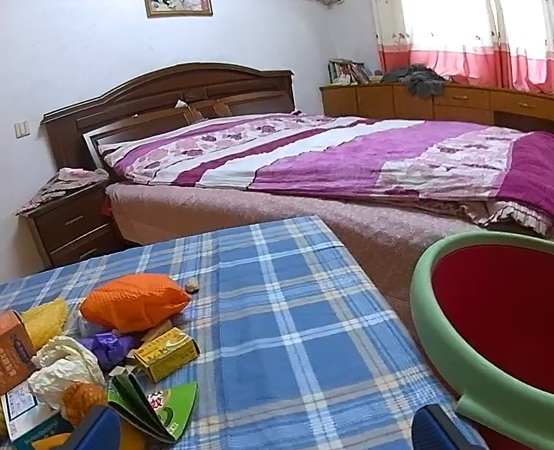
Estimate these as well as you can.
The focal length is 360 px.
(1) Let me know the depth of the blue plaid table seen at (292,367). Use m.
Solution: 0.2 meters
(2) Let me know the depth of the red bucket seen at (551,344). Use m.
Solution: 0.3 meters
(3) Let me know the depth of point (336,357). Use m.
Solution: 0.2 meters
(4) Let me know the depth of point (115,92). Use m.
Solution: 2.0 meters
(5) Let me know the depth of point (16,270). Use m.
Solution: 1.6 meters
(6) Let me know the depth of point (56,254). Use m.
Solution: 1.5 meters
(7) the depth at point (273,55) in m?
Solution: 3.0 meters
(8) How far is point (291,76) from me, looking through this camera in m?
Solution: 3.2 meters
